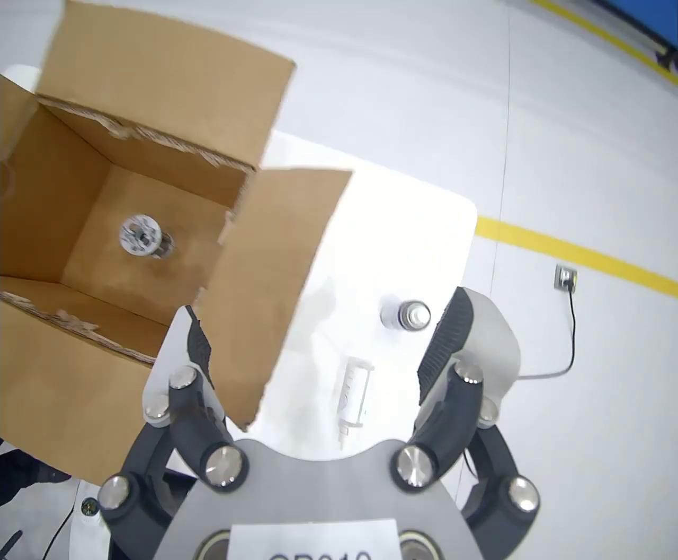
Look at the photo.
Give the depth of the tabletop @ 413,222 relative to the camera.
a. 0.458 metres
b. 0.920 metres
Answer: a.
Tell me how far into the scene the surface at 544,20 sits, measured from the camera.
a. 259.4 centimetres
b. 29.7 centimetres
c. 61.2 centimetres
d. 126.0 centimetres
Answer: d.
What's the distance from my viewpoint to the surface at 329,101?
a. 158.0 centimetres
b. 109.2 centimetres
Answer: b.
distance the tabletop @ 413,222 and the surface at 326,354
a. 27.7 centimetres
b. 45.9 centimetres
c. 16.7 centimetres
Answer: a.
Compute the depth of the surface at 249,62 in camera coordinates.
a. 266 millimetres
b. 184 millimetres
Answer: a.
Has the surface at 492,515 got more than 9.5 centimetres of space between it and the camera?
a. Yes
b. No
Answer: b.
